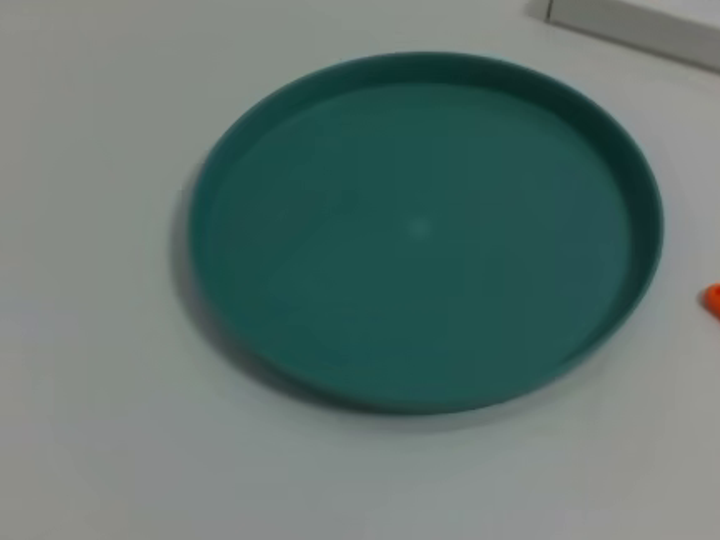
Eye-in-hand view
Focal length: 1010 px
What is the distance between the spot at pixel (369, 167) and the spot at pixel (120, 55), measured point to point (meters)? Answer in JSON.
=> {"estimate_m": 0.182}
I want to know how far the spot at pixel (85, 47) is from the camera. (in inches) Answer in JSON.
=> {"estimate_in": 24.2}
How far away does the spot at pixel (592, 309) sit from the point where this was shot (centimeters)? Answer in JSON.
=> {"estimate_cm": 46.5}
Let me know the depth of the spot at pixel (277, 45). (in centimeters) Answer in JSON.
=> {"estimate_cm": 60.7}
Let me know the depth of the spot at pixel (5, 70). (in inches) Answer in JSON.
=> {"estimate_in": 23.7}
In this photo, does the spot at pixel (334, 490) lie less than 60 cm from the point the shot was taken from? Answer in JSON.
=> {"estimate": true}
